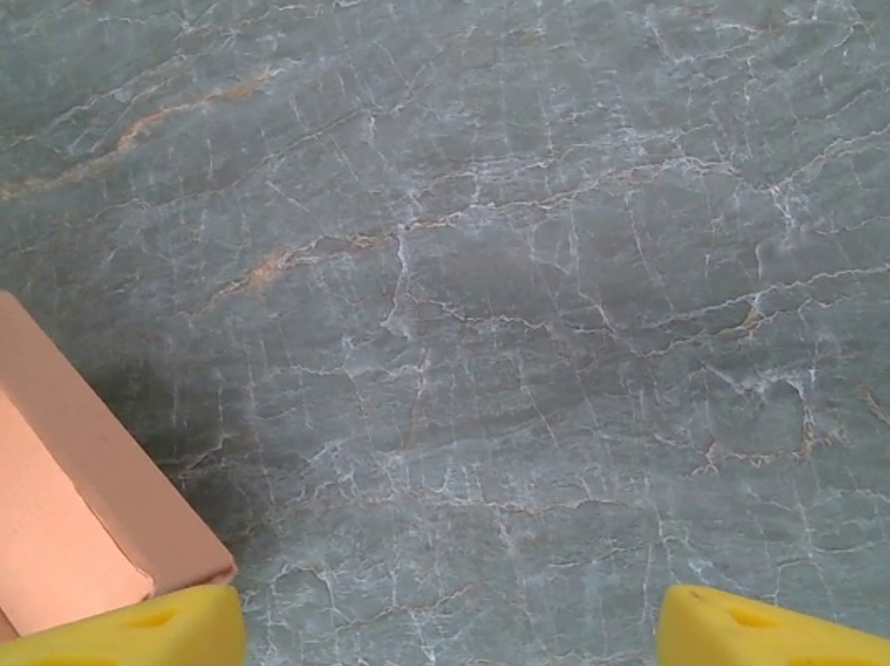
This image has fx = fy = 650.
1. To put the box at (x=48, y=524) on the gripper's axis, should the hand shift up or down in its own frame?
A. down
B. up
A
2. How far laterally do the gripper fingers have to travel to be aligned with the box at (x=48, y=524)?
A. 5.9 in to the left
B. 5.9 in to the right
A
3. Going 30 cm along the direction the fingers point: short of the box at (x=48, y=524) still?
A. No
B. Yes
A
